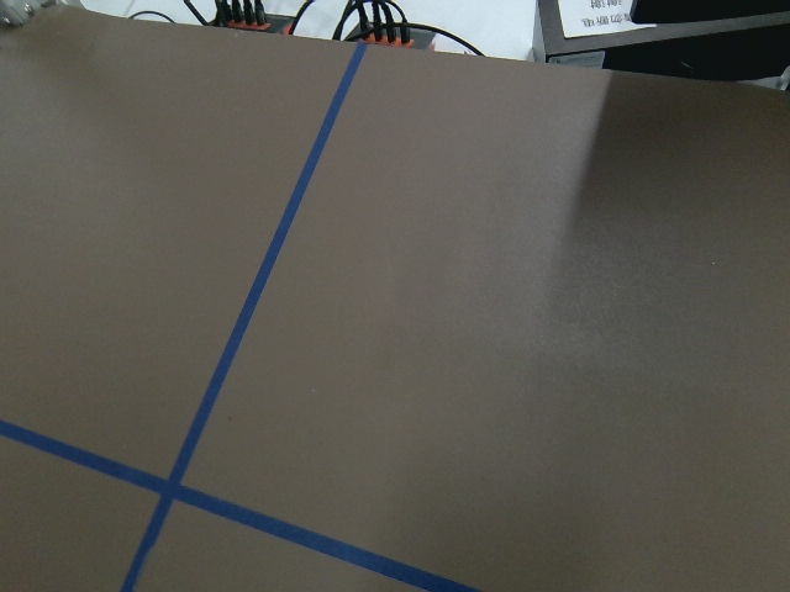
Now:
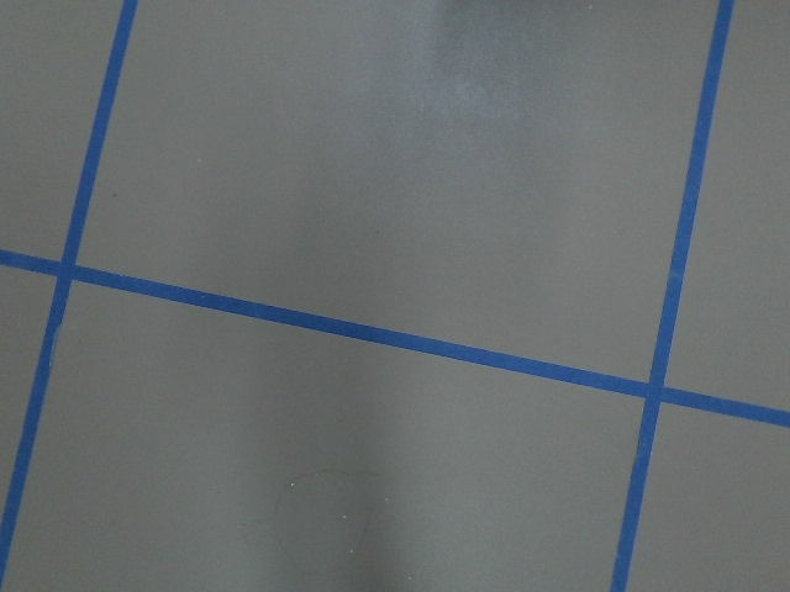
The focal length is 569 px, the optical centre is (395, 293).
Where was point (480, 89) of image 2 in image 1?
[596, 339]
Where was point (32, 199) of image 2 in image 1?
[156, 414]
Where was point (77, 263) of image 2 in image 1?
[182, 482]
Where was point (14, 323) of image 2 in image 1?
[111, 539]
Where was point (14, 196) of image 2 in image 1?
[141, 410]
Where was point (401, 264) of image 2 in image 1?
[509, 520]
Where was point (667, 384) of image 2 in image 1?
out of view
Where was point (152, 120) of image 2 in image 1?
[276, 349]
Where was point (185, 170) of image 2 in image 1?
[299, 399]
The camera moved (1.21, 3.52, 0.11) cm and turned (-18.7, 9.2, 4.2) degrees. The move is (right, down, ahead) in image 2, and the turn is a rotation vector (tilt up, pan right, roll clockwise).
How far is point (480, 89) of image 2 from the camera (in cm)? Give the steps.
Same point in image 1: (596, 339)
Lens distortion: small
Corrected for the turn = (596, 339) rotated by (18.7, -9.2, -4.2) degrees = (498, 141)
Shift in y = 141 - 89 = 52 px
Pixels from centre = 141 - 293 = -152 px
Depth = (focal length · move down - pixels from centre · move ahead) / shift = (569 · 3.52 - (-152) · 0.11) / 52 = (2002.88 - (-16.72)) / 52 = 2019.6 / 52 = 38.8 cm
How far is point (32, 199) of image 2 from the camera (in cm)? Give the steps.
Same point in image 1: (156, 414)
Lens distortion: small
Corrected for the turn = (156, 414) rotated by (18.7, -9.2, -4.2) degrees = (49, 250)
Shift in y = 250 - 199 = 51 px
Pixels from centre = 250 - 293 = -43 px
Depth = (focal length · move down - pixels from centre · move ahead) / shift = (569 · 3.52 - (-43) · 0.11) / 51 = (2002.88 - (-4.73)) / 51 = 2007.61 / 51 = 39.4 cm
